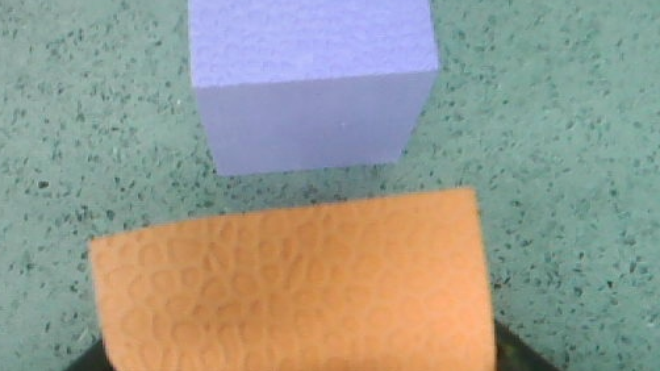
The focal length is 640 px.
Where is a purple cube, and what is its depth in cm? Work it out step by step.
Position in the image: (316, 62)
Endpoints: (191, 50), (434, 41)
Size in the image = sqrt((434 - 191)**2 + (50 - 41)**2) = 243 px
True size ~ 5.9 cm
Depth = focal length * true size / size in the image = 640 * 5.9 / 243 = 15.5 cm
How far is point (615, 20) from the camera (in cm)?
23.0
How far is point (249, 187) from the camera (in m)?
0.21
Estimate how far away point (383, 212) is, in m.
0.10
